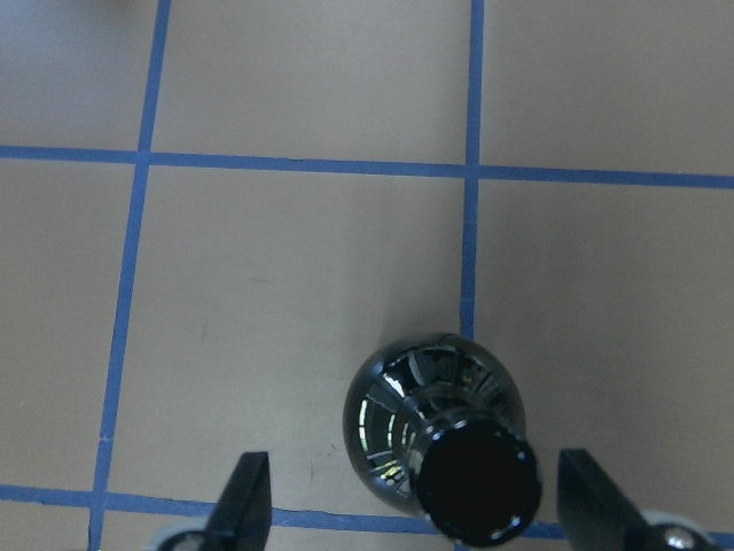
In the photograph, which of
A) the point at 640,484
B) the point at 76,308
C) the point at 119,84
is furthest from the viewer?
the point at 119,84

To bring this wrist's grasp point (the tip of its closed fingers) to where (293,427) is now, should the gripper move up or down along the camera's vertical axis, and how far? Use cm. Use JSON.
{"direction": "down", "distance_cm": 4.4}

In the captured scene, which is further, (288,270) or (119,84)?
(119,84)

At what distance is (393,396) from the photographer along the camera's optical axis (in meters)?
0.197

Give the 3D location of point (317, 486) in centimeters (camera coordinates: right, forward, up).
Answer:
(-3.6, 35.0, -14.0)

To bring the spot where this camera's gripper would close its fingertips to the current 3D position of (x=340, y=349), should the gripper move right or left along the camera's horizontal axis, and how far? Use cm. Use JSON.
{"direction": "left", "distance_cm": 3.4}

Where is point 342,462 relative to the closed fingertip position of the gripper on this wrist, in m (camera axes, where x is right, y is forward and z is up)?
(-0.032, 0.192, -0.066)

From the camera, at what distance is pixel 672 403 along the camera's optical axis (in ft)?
1.157

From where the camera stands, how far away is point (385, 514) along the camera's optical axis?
1.137ft

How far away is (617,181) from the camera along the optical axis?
0.375 metres

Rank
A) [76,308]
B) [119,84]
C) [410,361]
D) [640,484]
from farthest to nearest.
[119,84] > [76,308] > [640,484] > [410,361]

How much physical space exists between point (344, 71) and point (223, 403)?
25.3cm

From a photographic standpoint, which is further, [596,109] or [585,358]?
[596,109]

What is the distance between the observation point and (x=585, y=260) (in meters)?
0.368

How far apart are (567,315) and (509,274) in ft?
0.154

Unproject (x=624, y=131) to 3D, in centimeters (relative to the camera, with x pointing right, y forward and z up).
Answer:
(18.1, 38.0, 10.3)

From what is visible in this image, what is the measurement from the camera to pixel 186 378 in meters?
0.363

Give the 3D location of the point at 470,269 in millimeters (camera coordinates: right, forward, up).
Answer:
(69, 369, 4)

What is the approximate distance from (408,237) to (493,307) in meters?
0.076

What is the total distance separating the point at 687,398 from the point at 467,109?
0.818ft

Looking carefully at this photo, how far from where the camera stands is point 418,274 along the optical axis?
1.211 ft

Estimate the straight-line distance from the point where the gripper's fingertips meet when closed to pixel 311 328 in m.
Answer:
0.213

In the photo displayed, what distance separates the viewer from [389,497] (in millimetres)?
207

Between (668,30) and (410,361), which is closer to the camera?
(410,361)

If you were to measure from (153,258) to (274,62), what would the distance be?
17.0 cm

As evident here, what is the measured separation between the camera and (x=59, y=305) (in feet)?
1.223

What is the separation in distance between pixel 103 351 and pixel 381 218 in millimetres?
214
